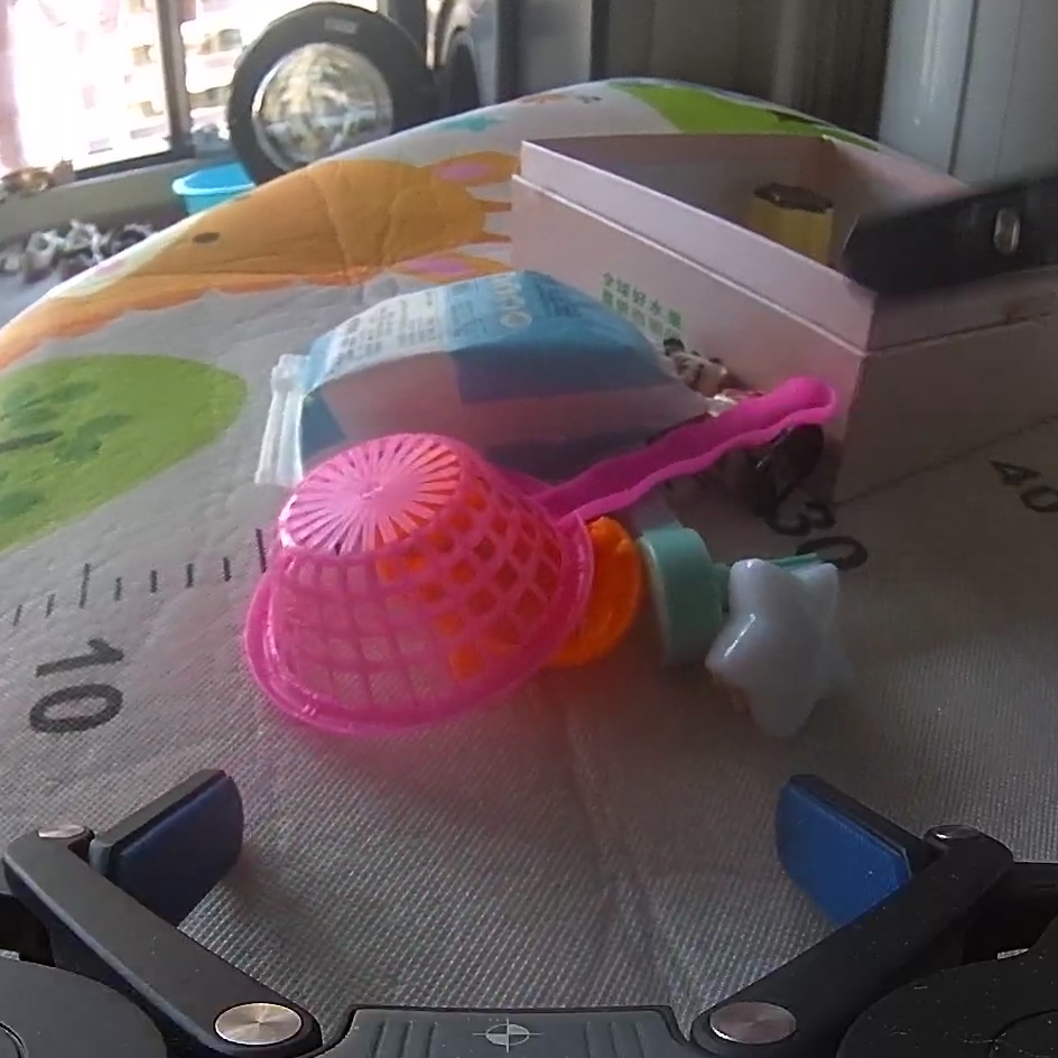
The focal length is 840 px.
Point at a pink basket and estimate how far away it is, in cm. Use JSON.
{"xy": [418, 588], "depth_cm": 15.6}
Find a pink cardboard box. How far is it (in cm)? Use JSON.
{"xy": [629, 219], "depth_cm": 27.2}
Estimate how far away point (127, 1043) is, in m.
0.054
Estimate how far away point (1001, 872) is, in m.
0.081
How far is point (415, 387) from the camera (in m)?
0.202
